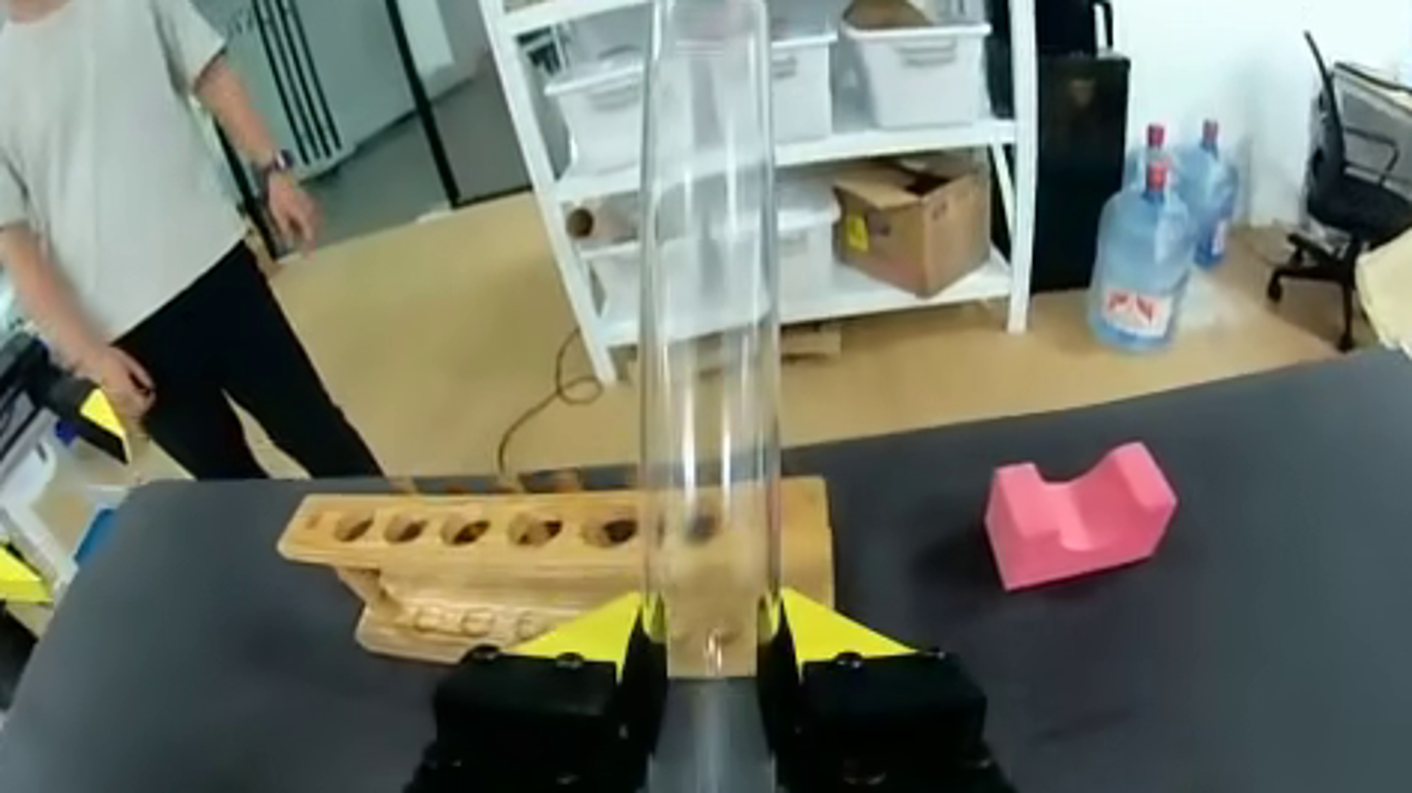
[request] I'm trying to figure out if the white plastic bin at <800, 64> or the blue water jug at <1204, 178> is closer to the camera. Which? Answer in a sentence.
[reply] For the white plastic bin at <800, 64> versus the blue water jug at <1204, 178>, closer to the camera is the white plastic bin.
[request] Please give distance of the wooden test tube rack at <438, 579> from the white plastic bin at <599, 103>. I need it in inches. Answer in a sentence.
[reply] Measured point to point, the wooden test tube rack at <438, 579> and the white plastic bin at <599, 103> are 46.8 in apart.
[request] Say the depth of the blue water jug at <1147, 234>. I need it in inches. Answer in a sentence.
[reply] The blue water jug at <1147, 234> appears at a camera distance of 49.6 in.
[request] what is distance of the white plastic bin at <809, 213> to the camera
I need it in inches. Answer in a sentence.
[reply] From where the picture was taken, the white plastic bin at <809, 213> is about 57.7 in away.
